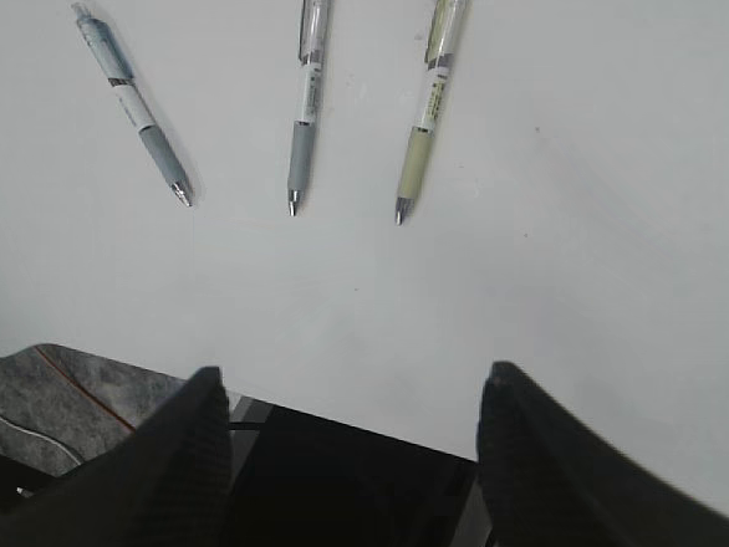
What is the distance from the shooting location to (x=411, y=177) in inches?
13.30

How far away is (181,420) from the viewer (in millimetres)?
94

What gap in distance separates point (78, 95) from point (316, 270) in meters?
0.20

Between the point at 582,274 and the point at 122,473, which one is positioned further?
the point at 582,274

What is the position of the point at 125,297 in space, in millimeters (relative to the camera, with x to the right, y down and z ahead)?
(-164, 16, 418)

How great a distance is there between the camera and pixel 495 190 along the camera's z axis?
1.099ft

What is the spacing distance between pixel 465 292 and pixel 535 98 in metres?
0.11

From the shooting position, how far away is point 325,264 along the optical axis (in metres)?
0.37

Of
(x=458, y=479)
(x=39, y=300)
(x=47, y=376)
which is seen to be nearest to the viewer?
(x=39, y=300)

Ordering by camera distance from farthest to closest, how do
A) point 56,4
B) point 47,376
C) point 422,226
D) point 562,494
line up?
point 47,376 → point 56,4 → point 422,226 → point 562,494

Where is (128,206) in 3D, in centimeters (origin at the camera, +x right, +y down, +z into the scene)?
(-15.7, -4.4, 40.5)

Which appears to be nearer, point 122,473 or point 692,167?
point 122,473

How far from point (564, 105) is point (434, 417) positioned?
0.19 meters

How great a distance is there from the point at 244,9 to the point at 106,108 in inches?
4.57

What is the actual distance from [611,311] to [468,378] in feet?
0.28

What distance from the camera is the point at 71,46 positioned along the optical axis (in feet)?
1.31

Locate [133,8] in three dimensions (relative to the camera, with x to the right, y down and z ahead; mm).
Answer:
(-146, -168, 382)

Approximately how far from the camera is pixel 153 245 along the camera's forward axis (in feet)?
1.33

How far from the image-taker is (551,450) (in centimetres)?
8.6

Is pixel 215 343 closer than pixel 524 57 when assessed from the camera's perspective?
No

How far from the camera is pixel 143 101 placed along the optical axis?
38.8 cm

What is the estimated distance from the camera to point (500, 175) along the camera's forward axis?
33.3cm

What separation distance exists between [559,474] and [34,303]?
44.7cm
